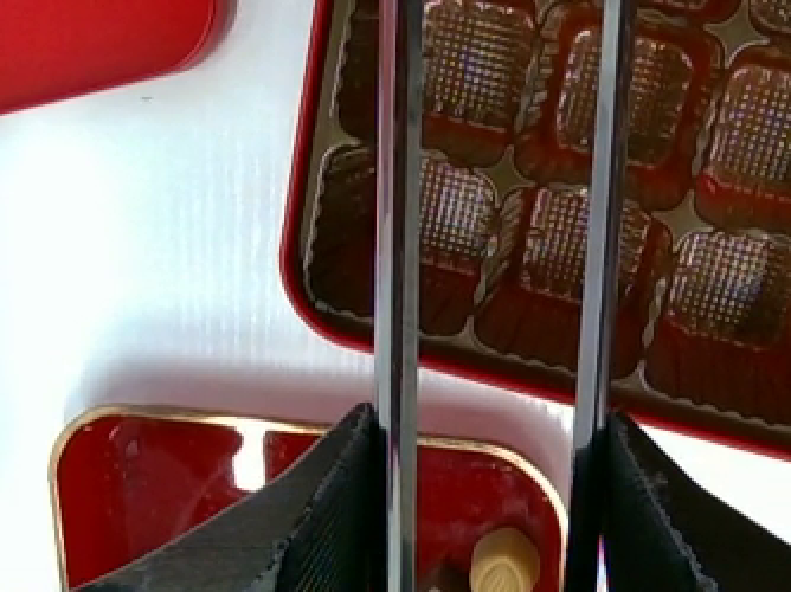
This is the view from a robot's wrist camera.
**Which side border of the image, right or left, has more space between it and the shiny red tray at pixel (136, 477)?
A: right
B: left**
A

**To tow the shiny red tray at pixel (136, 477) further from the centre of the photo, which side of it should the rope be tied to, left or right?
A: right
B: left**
B

